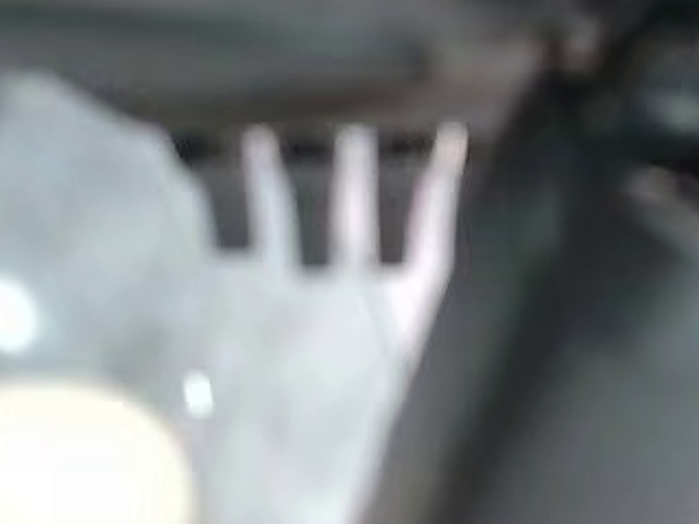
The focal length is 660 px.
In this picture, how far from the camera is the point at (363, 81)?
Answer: 6 centimetres.
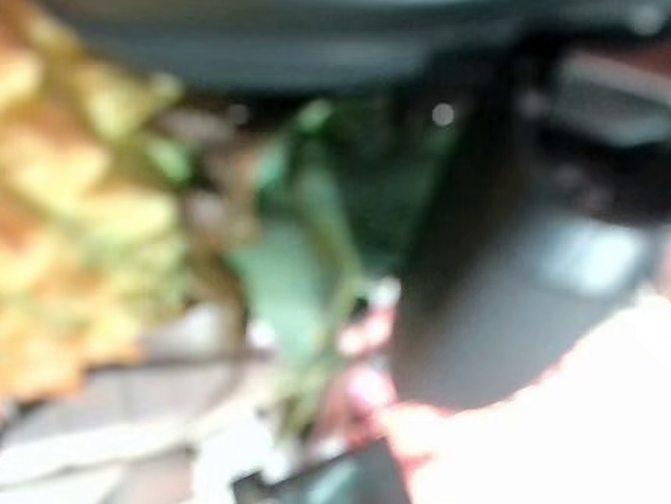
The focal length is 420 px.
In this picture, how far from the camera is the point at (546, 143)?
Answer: 4 centimetres.
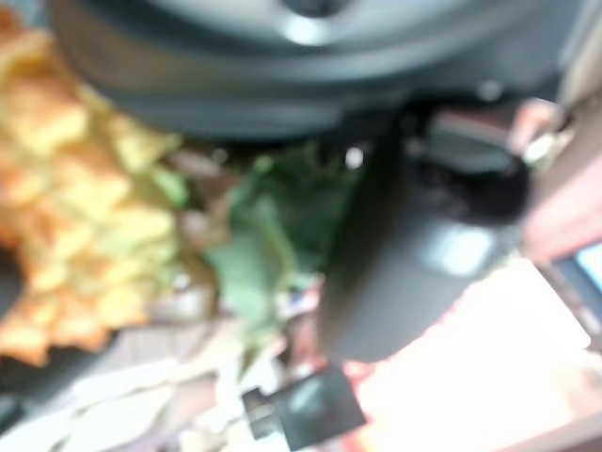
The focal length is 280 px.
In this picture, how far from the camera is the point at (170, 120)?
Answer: 5 centimetres.
